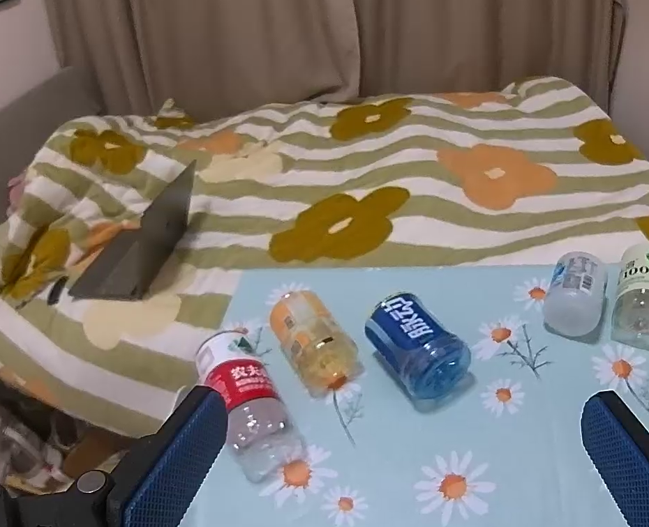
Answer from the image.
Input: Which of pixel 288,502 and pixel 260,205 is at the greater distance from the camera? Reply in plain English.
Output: Pixel 260,205 is farther.
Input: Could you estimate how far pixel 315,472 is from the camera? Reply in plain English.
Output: Close to 13.4 in.
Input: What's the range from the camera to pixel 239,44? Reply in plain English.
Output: Roughly 56.8 in from the viewpoint.
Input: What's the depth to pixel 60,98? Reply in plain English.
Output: The depth is 54.4 in.
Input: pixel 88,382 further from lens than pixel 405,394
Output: yes
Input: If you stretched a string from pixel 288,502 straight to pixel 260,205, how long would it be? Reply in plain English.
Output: 31.6 in or so.
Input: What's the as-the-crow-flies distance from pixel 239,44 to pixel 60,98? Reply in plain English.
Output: Approximately 29.6 in.
